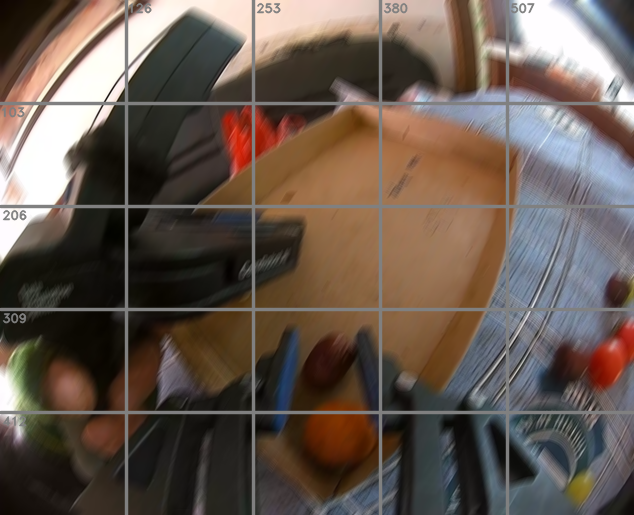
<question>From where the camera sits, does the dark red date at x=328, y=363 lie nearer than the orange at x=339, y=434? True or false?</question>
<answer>False</answer>
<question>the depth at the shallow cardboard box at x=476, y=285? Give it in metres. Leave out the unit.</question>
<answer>0.127</answer>
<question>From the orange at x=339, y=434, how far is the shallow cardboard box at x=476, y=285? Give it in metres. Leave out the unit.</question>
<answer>0.112</answer>
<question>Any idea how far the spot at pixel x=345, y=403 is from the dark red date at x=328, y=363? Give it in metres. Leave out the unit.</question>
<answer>0.022</answer>
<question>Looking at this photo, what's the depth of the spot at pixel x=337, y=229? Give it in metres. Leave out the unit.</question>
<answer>0.184</answer>
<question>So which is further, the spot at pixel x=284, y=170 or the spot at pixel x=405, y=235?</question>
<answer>spot at pixel x=284, y=170</answer>
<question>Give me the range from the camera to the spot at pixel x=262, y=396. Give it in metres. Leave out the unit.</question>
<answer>0.076</answer>
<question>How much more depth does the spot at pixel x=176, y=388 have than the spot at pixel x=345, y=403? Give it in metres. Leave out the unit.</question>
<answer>0.039</answer>
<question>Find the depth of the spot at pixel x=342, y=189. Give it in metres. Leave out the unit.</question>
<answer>0.210</answer>
